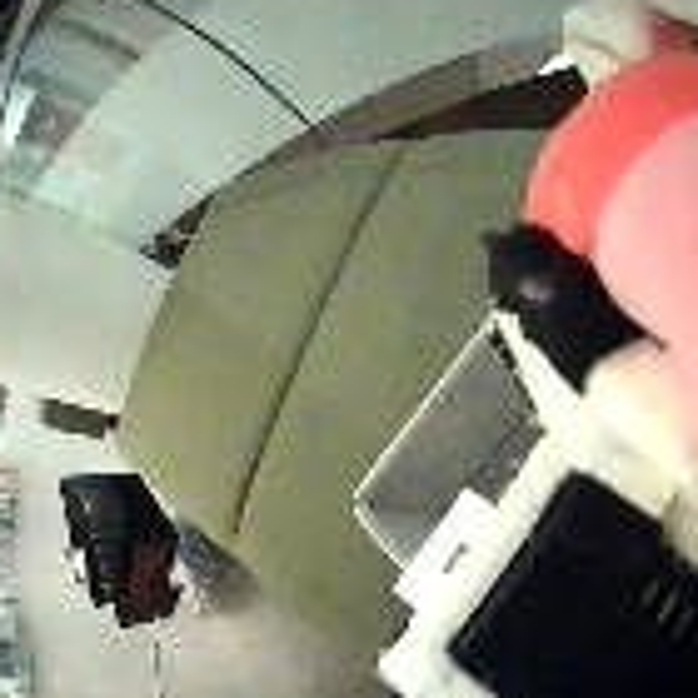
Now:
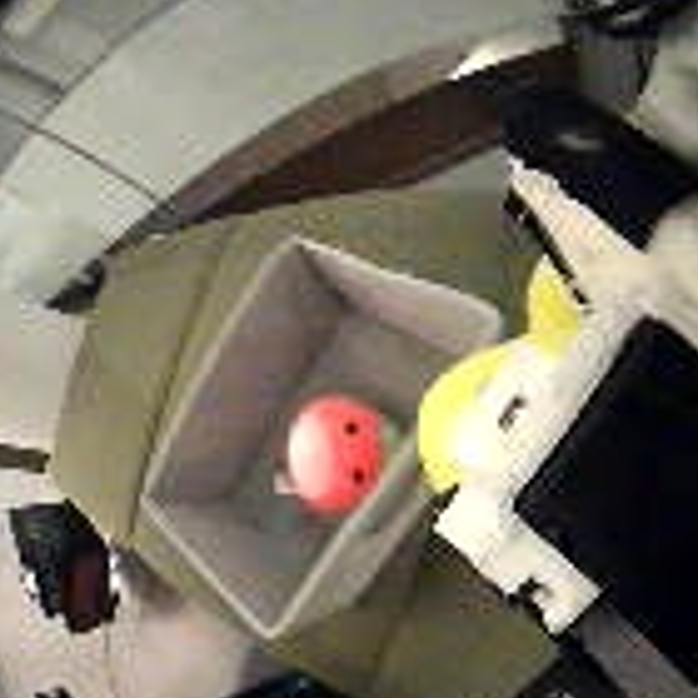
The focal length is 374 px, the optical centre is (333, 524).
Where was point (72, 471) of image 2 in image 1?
[143, 441]
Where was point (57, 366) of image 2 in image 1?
[135, 320]
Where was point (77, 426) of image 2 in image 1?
[155, 388]
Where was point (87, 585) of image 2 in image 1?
[145, 573]
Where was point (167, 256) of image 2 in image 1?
[302, 183]
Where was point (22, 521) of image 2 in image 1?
[75, 491]
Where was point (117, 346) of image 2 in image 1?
[225, 286]
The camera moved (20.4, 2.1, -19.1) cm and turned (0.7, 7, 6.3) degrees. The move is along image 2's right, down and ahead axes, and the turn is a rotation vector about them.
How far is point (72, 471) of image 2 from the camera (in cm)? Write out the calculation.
Same point in image 1: (143, 441)
Lens distortion: too large to triangulate
Depth ≈ 87.8 cm
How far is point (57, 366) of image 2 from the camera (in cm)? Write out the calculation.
Same point in image 1: (135, 320)
Lens distortion: too large to triangulate
Depth ≈ 108.1 cm
